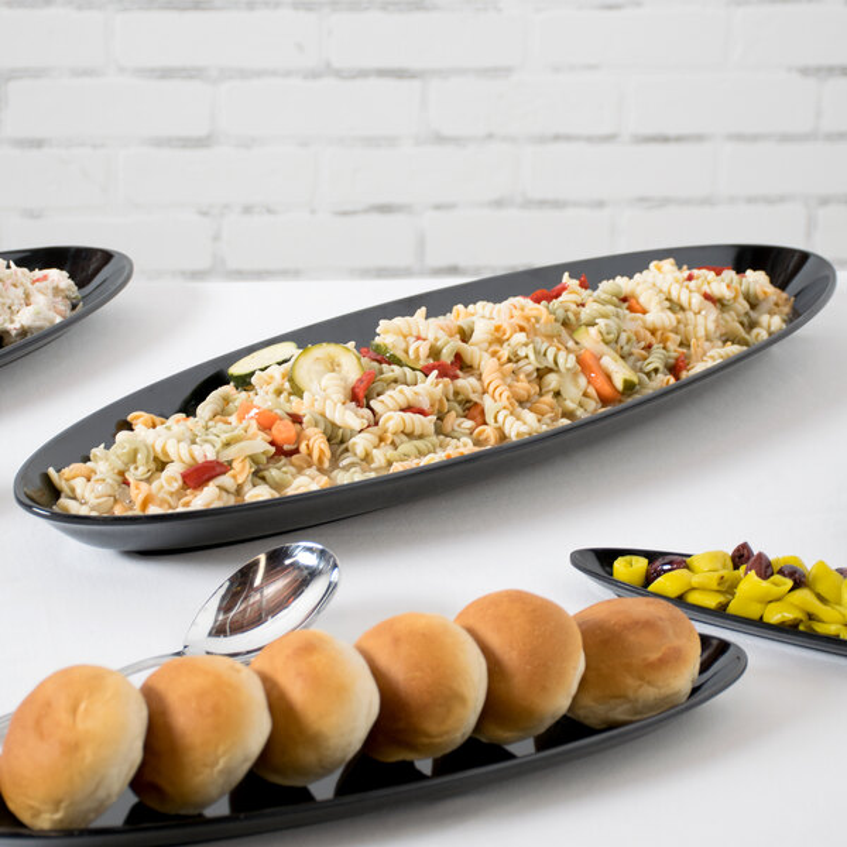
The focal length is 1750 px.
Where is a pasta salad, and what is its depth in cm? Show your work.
Location: (427, 388)
Opposite edges: (59, 490), (782, 292)
Size in the image = √((782 − 59)² + (490 − 292)²) = 750 px
Real size ≈ 44.5 cm
Depth = focal length × real size / size in the image = 1750 × 44.5 / 750 = 103.8 cm
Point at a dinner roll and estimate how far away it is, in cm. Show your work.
Location: (199, 731)
Opposite edges: (167, 812), (230, 659)
Size in the image = √((230 − 167)² + (812 − 659)²) = 165 px
Real size ≈ 6.6 cm
Depth = focal length × real size / size in the image = 1750 × 6.6 / 165 = 70.0 cm
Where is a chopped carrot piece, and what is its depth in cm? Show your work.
Location: (597, 377)
Opposite edges: (582, 352), (614, 401)
Size in the image = √((614 − 582)² + (401 − 352)²) = 59 px
Real size ≈ 3.6 cm
Depth = focal length × real size / size in the image = 1750 × 3.6 / 59 = 106.8 cm
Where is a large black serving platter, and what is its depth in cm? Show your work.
Location: (410, 482)
Opposite edges: (37, 515), (833, 273)
Size in the image = √((833 − 37)² + (515 − 273)²) = 832 px
Real size ≈ 45.7 cm
Depth = focal length × real size / size in the image = 1750 × 45.7 / 832 = 96.1 cm
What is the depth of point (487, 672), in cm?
73.8
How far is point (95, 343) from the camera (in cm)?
124.8
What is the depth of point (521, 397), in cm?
104.2
